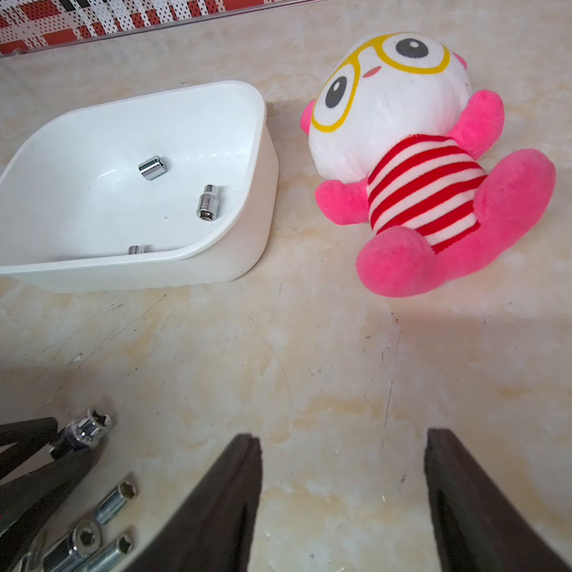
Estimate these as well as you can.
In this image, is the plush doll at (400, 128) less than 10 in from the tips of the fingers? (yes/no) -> yes
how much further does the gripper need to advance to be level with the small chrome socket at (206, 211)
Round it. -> Roughly 9 in.
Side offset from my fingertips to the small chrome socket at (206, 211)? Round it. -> 5 in to the left, approximately.
